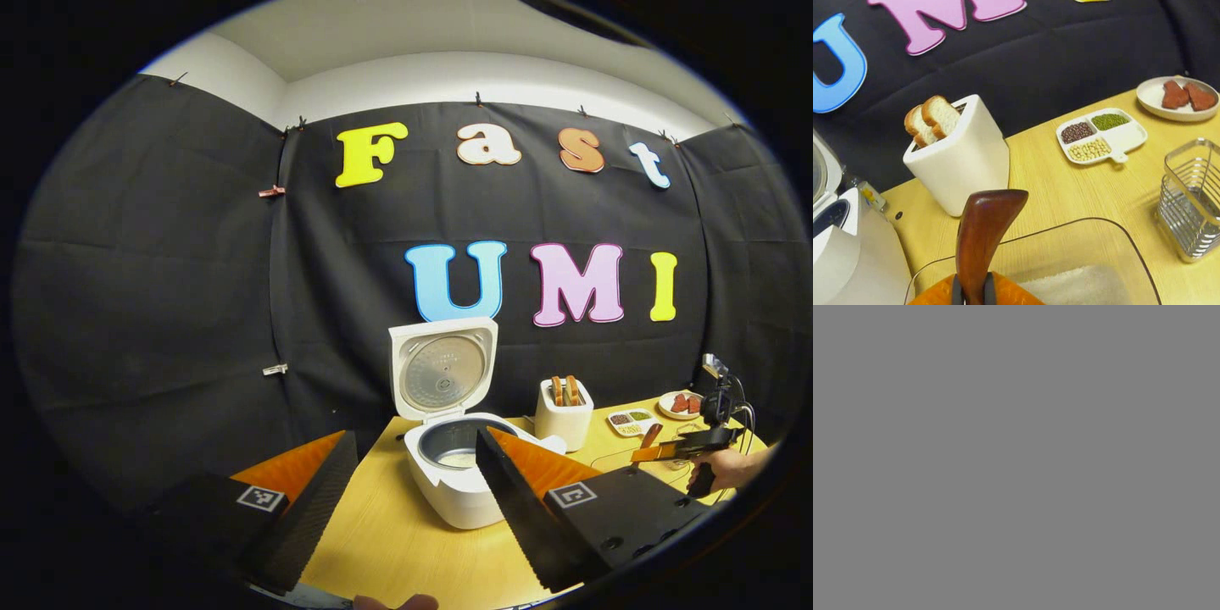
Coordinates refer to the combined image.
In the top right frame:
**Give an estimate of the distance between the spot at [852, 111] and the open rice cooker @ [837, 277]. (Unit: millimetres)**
611

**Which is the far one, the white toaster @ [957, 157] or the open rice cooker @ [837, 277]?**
white toaster

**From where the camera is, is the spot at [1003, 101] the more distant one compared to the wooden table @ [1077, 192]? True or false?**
true

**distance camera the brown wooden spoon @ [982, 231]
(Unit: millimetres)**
91

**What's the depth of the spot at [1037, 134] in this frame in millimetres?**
539

